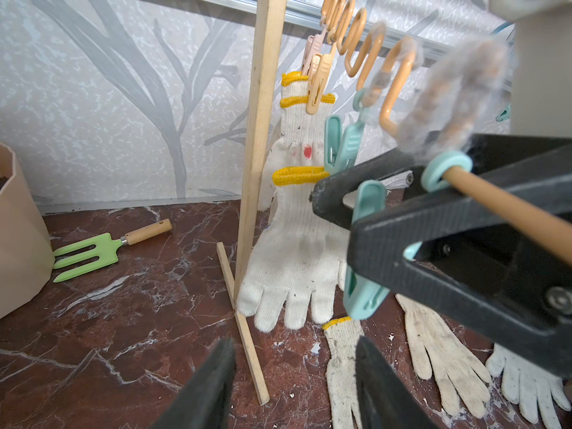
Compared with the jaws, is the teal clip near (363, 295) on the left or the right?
right

